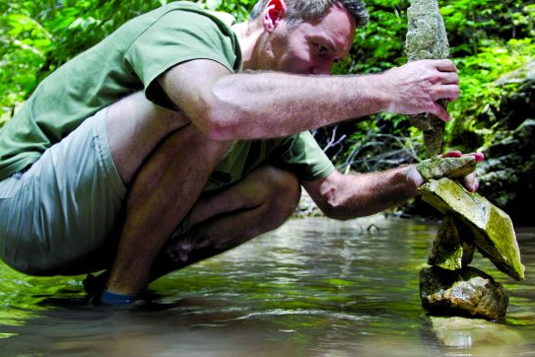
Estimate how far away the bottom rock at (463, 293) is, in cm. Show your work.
Edges: (419, 288), (508, 297)
Real span ≈ 27.4 cm
Span in the image = √((508 − 419)² + (297 − 288)²) = 89 px
Focal length ≈ 710 px
Distance from the camera = focal length × real span ÷ span in the image = 710 × 27.4 ÷ 89 = 218.6 cm
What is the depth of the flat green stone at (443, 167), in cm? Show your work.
Edges: (416, 166), (478, 162)
Real span ≈ 19.3 cm
Span in the image = √((478 − 416)² + (166 − 162)²) = 62 px
Distance from the camera = focal length × real span ÷ span in the image = 710 × 19.3 ÷ 62 = 221.0 cm
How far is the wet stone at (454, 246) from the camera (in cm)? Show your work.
Edges: (451, 217), (435, 267)
Real span ≈ 16.7 cm
Span in the image = √((451 − 435)² + (267 − 217)²) = 52 px
Distance from the camera = focal length × real span ÷ span in the image = 710 × 16.7 ÷ 52 = 228.0 cm
